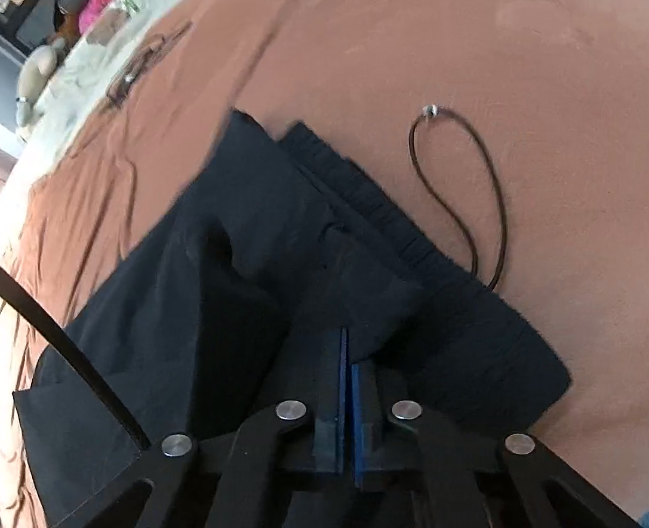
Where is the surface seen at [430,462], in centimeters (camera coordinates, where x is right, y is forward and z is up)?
(2.0, 6.4, -3.9)

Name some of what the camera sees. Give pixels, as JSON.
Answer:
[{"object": "pants", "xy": [231, 271]}, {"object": "waistband", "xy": [410, 247]}]

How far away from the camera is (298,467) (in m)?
0.07

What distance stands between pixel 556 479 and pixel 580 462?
0.11 m

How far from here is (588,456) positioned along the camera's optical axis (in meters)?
0.12

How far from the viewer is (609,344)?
14.0 cm

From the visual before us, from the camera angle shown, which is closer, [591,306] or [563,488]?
[563,488]

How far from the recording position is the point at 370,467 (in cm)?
6.8

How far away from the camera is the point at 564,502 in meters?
0.05

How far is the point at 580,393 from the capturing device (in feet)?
0.46

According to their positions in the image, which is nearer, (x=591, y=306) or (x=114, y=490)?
(x=114, y=490)

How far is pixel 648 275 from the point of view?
13.8 cm

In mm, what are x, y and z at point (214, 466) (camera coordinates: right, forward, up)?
(-22, 66, -41)

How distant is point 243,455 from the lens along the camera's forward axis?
0.213 feet

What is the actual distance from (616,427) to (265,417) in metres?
0.16

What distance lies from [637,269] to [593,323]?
38 millimetres
